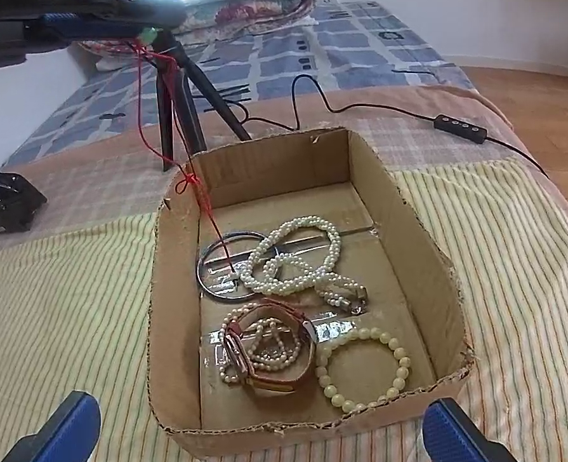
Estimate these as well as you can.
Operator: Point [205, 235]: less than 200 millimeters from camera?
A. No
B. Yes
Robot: A. No
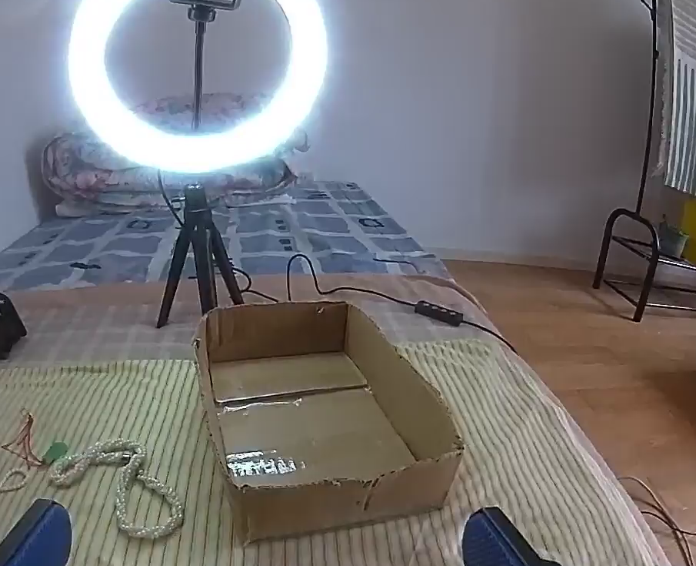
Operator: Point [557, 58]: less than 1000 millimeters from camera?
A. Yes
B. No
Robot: B. No
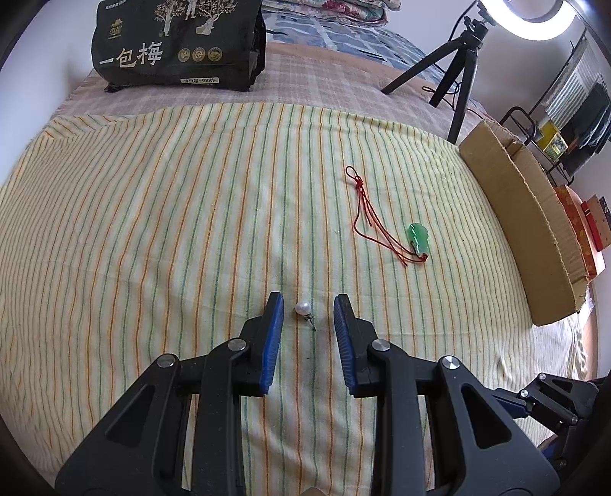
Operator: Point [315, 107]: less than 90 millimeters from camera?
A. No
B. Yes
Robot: A. No
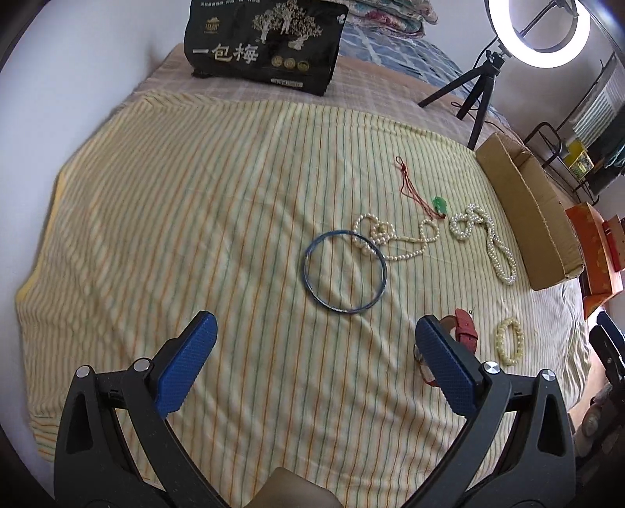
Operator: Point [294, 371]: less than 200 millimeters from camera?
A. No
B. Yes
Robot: B. Yes
